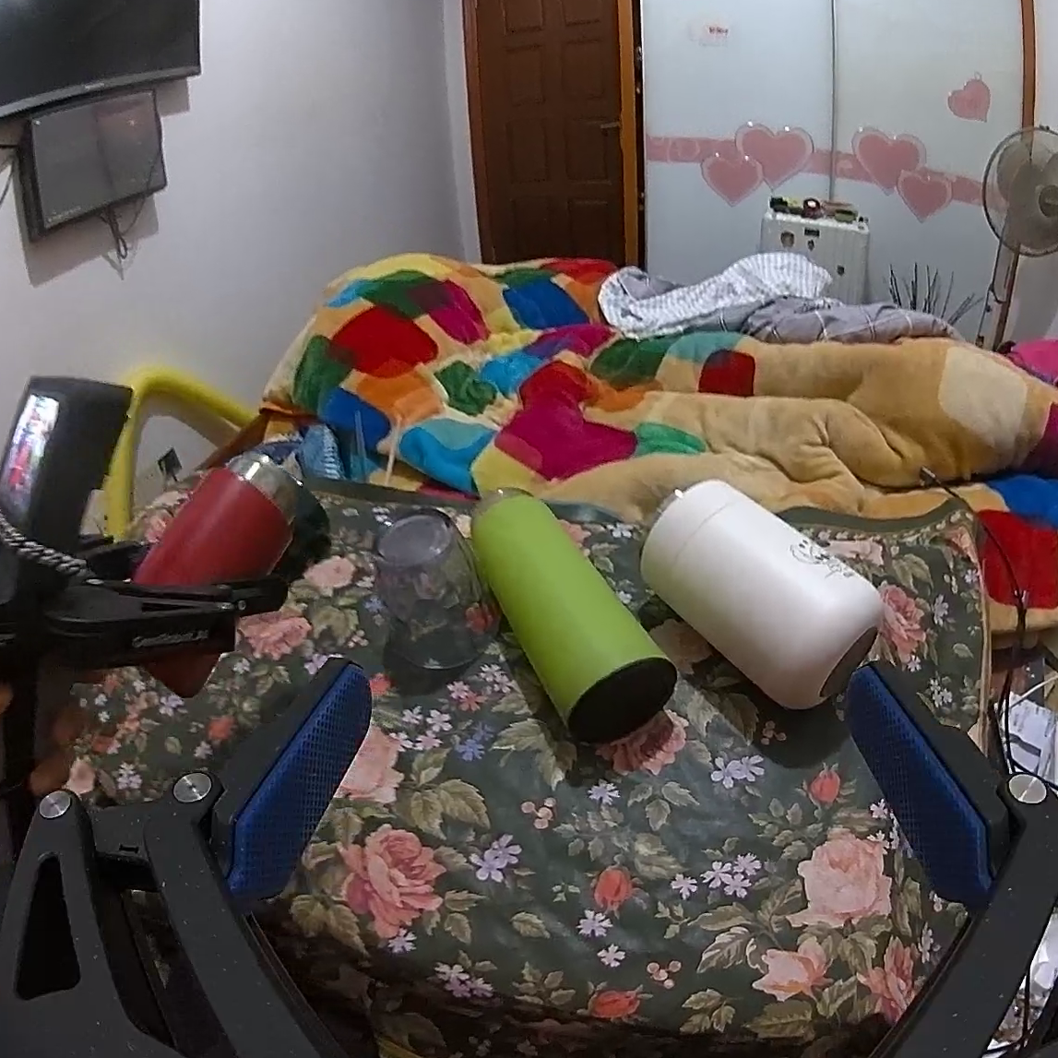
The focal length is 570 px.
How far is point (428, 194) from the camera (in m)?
2.36
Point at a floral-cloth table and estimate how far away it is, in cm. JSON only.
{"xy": [621, 866], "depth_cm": 24.7}
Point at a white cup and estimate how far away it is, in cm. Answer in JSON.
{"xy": [758, 588], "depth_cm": 29.0}
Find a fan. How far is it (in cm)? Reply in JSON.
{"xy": [1036, 193], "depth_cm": 111.7}
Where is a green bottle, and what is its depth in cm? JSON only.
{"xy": [571, 608], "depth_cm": 30.9}
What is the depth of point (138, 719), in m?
0.30
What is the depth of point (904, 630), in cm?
38.0
